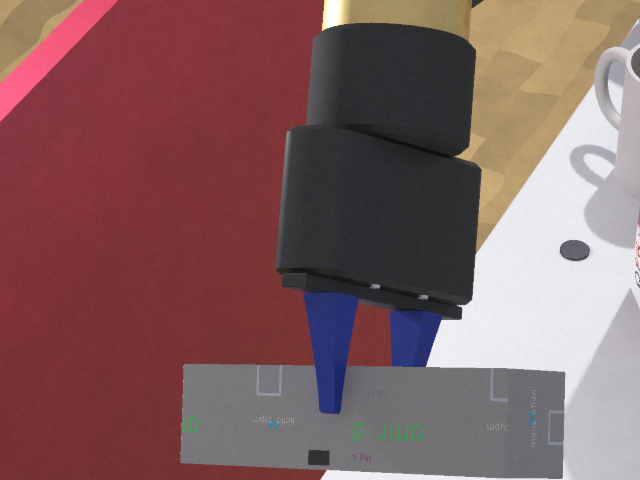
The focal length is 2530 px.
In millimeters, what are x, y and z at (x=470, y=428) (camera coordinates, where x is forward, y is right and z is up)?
(1033, 61, -77)

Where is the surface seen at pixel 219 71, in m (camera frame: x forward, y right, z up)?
(1.828, -0.073, 0.122)

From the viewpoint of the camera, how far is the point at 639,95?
5.744ft

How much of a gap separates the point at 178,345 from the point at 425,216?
2.722ft

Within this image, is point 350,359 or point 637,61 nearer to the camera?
point 637,61

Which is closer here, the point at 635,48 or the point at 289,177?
the point at 289,177

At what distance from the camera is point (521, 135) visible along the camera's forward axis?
330.4 cm

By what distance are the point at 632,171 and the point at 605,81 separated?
2.94 inches

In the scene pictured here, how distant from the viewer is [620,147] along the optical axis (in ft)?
5.899

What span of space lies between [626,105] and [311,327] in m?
0.738

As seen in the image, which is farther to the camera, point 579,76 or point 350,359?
point 579,76

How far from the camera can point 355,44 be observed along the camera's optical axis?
3.558 ft

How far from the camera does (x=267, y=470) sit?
2.186 meters

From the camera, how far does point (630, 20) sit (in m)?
3.503

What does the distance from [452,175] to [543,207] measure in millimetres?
686

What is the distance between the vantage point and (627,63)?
1761 millimetres

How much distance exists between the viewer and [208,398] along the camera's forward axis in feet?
3.696
